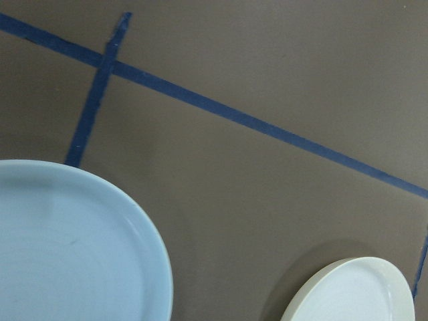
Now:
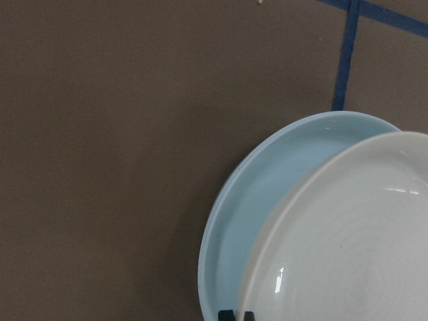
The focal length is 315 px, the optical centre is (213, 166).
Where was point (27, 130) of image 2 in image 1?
out of view
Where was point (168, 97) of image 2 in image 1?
out of view
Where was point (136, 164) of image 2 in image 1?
out of view
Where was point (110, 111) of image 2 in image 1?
out of view
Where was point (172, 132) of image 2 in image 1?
out of view
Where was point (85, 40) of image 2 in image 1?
out of view
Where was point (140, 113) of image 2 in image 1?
out of view
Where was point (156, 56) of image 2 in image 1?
out of view
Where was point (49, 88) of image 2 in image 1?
out of view
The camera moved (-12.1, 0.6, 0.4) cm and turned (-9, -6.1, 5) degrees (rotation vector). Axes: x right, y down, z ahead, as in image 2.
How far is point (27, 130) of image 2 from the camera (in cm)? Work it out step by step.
Match in image 1: out of view, so can't triangulate
Depth by eye ≈ 17.0 cm
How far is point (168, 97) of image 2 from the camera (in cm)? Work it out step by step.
Match in image 1: out of view, so can't triangulate
Depth by eye ≈ 19.2 cm
